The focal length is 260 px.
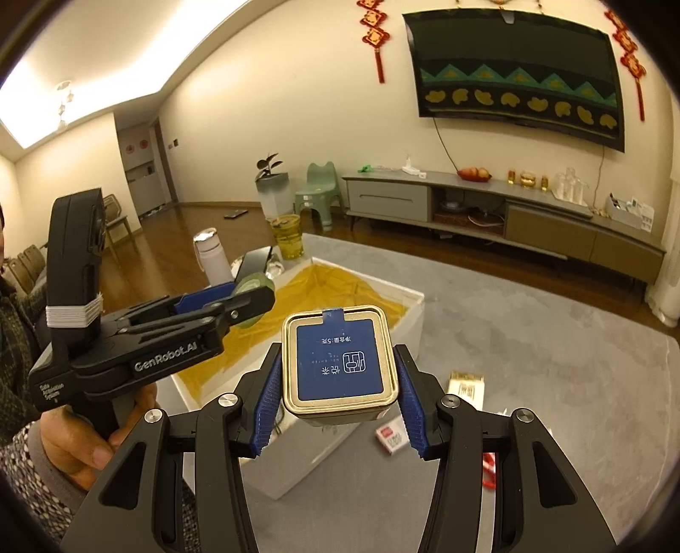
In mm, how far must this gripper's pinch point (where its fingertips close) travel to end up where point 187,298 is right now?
134

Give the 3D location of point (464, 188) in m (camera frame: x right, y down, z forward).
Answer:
(0.736, -0.536, 1.313)

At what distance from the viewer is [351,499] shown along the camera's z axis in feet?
0.738

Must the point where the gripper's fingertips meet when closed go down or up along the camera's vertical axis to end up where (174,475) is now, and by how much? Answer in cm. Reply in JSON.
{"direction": "down", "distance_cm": 2.4}

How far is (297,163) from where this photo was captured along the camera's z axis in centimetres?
240.8

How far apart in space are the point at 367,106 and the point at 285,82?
96.0 centimetres

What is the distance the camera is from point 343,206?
2272 mm

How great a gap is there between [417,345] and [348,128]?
6.700 ft

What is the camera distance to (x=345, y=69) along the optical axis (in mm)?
1599

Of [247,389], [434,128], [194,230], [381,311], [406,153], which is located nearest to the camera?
[247,389]

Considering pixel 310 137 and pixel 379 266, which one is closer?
pixel 379 266

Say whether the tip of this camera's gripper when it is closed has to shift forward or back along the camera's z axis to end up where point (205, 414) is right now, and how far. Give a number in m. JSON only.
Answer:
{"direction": "back", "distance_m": 0.060}

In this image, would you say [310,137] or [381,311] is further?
[310,137]

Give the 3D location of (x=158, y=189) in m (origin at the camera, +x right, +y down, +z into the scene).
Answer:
(-4.029, -2.086, 4.652)

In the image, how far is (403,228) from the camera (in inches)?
77.94

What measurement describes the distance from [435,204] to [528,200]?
0.627 metres

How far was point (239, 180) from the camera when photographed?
313.5 centimetres

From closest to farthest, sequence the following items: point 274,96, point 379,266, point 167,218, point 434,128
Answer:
point 379,266, point 434,128, point 274,96, point 167,218

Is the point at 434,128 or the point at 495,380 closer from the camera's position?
the point at 495,380

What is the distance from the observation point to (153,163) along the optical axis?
14.631 feet

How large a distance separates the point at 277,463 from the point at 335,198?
84.67 inches

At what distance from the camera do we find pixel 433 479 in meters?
0.227

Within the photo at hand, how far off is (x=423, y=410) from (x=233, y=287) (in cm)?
18.9

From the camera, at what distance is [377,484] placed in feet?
0.778

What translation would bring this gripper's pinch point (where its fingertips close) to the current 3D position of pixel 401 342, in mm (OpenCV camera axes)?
(80, 39, 184)

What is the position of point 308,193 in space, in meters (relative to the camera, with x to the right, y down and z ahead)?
(-0.228, -0.715, 2.041)

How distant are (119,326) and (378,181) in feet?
5.683
